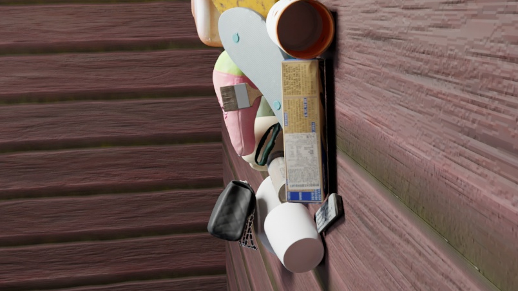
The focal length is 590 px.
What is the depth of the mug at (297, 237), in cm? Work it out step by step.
Edges: (279, 204), (311, 270)
Real span ~ 11.8 cm
Span in pixels = sqrt((311 - 279)**2 + (270 - 204)**2) = 73 px
Depth = focal length * real span / span in pixels = 590 * 11.8 / 73 = 95.4 cm
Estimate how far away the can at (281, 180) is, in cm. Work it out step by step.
Edges: (273, 151), (285, 202)
Real span ~ 9.6 cm
Span in pixels = sqrt((285 - 273)**2 + (202 - 151)**2) = 52 px
Depth = focal length * real span / span in pixels = 590 * 9.6 / 52 = 108.9 cm
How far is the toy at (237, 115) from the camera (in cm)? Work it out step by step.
Edges: (221, 52), (253, 153)
Real span ~ 19.9 cm
Span in pixels = sqrt((253 - 221)**2 + (153 - 52)**2) = 106 px
Depth = focal length * real span / span in pixels = 590 * 19.9 / 106 = 110.8 cm
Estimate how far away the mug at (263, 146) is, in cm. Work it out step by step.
Edges: (263, 116), (263, 171)
Real span ~ 11.1 cm
Span in pixels = 171 - 116 = 55 px
Depth = focal length * real span / span in pixels = 590 * 11.1 / 55 = 119.1 cm
